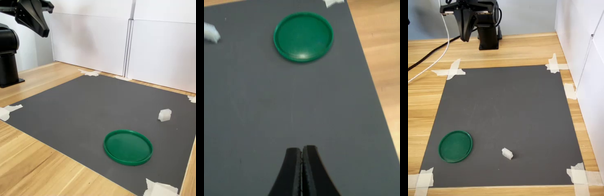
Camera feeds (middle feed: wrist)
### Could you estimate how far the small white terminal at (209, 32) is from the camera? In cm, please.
36cm

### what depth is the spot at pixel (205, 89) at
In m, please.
0.34m

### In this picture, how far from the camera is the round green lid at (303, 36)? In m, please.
0.37m

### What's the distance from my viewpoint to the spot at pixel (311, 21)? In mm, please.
385mm

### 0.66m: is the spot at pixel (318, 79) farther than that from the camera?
nope

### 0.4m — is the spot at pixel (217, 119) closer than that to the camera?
yep

